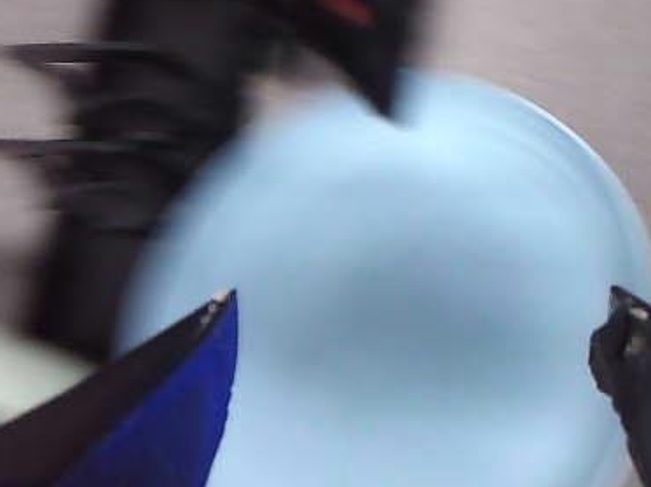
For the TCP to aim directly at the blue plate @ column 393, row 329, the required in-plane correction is 1.2 cm left and 11.1 cm down.
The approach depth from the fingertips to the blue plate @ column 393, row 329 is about 16.8 cm.
